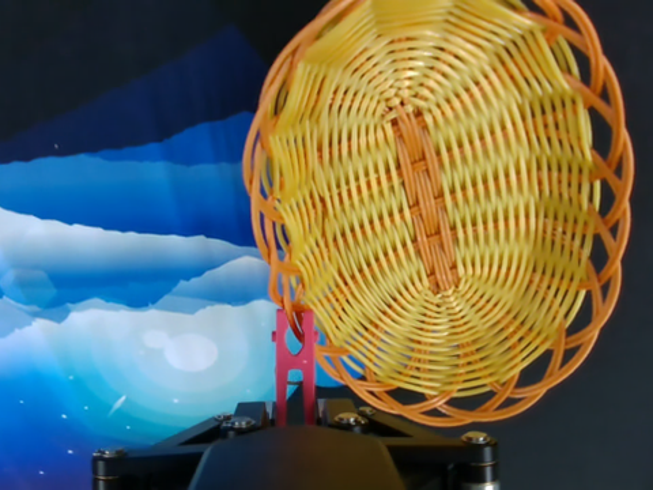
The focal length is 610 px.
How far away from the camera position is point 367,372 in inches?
12.36

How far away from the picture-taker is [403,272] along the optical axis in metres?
0.30

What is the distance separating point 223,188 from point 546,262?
155 millimetres

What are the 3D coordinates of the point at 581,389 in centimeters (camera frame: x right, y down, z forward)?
(15.8, 9.0, 38.9)

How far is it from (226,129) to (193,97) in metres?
0.02

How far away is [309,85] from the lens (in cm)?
23.5

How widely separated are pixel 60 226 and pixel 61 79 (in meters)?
0.07

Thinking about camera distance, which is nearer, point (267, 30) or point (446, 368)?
point (267, 30)

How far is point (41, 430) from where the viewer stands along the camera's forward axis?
1.208ft

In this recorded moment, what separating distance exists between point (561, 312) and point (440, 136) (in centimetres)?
10.6

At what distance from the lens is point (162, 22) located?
0.24 meters

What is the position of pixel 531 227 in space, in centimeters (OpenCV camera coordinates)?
(9.3, -0.8, 28.6)

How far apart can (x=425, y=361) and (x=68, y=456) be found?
0.774 feet

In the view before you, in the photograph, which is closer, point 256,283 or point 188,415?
point 256,283

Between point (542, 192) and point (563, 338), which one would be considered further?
point (563, 338)

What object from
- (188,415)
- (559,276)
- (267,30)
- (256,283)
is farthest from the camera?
(188,415)

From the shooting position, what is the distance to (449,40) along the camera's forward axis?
237mm

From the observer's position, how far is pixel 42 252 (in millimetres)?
294

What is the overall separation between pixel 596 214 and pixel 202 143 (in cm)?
17.3

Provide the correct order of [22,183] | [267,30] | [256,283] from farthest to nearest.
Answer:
[256,283] > [22,183] > [267,30]

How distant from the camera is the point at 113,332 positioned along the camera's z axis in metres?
0.33

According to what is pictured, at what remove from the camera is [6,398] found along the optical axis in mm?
349

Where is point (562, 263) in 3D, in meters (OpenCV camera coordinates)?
(0.109, 0.009, 0.289)
